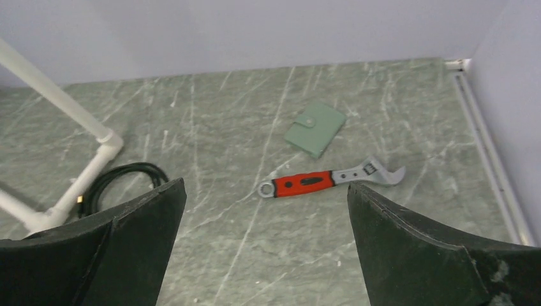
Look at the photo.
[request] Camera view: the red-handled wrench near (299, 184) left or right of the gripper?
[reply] Right
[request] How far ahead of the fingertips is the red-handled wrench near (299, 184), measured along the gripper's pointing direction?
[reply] About 18.5 cm
